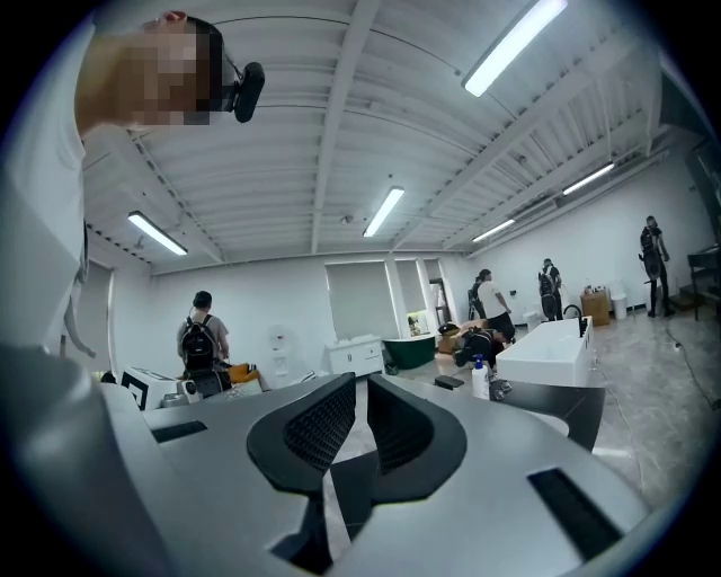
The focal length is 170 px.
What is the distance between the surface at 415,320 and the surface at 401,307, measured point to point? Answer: distance from the surface at 415,320 to the surface at 401,307 is roughly 0.67 metres
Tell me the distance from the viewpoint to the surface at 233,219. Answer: The camera is separated from the surface at 233,219 by 2.12 metres.
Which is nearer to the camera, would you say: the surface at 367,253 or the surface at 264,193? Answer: For the surface at 367,253 versus the surface at 264,193, closer to the camera is the surface at 264,193.
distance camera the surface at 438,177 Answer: In this image, the depth of the surface at 438,177 is roughly 2.10 metres.
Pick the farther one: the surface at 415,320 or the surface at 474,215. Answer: Looking at the surface at 415,320 and the surface at 474,215, the one further back is the surface at 415,320.
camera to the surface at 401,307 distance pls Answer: The camera is separated from the surface at 401,307 by 4.09 metres.
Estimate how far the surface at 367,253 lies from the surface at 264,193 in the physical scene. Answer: The surface at 264,193 and the surface at 367,253 sit about 2.69 metres from each other.
